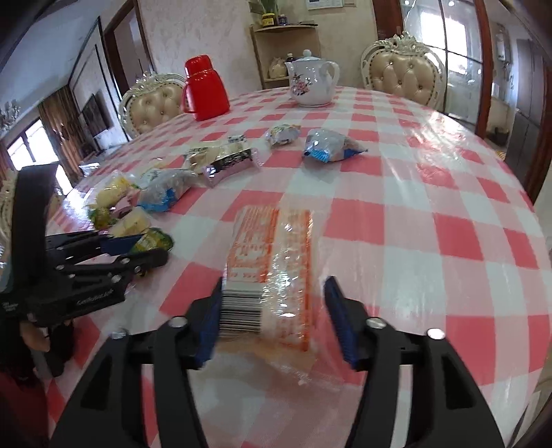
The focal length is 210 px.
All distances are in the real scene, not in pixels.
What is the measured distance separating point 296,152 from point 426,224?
0.22 meters

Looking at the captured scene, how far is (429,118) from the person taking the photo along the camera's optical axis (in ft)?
1.30

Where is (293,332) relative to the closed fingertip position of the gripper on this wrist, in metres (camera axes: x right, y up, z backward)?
(0.007, -0.013, 0.035)

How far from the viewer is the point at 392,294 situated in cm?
13.4

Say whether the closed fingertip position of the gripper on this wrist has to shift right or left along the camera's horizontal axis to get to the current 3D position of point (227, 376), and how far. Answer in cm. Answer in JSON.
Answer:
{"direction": "left", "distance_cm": 3.4}

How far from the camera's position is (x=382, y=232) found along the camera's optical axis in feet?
0.58

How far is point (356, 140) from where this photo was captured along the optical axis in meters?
0.32

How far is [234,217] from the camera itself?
225mm

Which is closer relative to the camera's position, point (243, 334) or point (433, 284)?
point (243, 334)

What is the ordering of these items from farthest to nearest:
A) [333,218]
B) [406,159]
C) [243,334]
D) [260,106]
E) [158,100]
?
[158,100]
[260,106]
[406,159]
[333,218]
[243,334]

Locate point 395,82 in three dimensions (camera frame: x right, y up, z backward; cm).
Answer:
(67.9, 83.7, -85.8)

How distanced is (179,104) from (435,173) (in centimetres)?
150.0

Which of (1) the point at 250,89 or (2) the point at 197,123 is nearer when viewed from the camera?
(2) the point at 197,123

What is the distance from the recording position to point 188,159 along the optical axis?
31.5 centimetres

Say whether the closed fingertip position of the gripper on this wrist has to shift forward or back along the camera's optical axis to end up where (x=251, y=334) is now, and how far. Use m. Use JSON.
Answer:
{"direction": "back", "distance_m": 0.033}

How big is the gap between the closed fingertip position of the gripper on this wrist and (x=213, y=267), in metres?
0.08

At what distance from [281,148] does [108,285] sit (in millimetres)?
309

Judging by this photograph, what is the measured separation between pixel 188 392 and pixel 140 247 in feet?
0.65

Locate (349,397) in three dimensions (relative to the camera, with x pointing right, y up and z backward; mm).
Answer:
(43, -100, -92)

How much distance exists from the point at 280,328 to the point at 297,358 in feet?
0.14

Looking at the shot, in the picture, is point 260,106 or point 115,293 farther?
point 260,106

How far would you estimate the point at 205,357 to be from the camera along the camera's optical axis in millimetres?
67

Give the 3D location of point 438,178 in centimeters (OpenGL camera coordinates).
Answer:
(21.7, 6.9, -22.0)

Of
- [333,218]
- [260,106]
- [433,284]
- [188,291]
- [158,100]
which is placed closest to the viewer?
[433,284]

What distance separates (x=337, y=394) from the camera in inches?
3.73

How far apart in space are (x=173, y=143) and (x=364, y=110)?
51.6 cm

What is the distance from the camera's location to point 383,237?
0.17m
